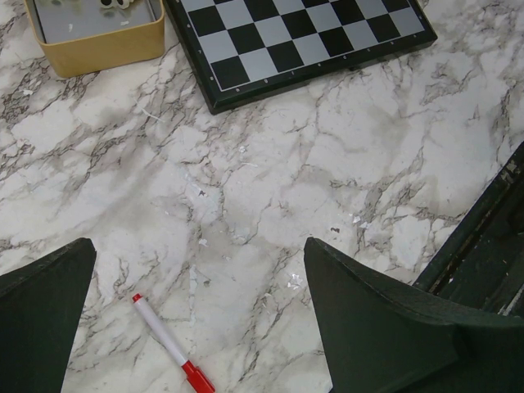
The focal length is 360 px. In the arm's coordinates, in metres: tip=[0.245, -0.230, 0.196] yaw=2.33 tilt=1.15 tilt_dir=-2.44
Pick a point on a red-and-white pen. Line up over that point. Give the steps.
Red-and-white pen: pixel (150, 318)
Going straight down, the gripper lands at: (180, 275)
Offset right in the picture ≈ -0.025 m
Offset up in the picture ≈ -0.037 m
Picture right, in the arm's axes = (cos(yaw), sin(yaw)) = (cos(2.33), sin(2.33)) = (-0.688, 0.725)
Picture up, in the arm's axes = (-sin(yaw), cos(yaw)) = (-0.725, -0.688)
Move = offset right * picture right + offset up * picture up = -0.025 * (-0.688, 0.725) + (-0.037) * (-0.725, -0.688) = (0.044, 0.007) m
Target = tip + move = (0.245, -0.230) + (0.044, 0.007) = (0.289, -0.223) m
Length of the move = sqrt(0.044^2 + 0.007^2) = 0.045 m
Lined up already (within 0.02 m)? 0.045 >= 0.02, so no
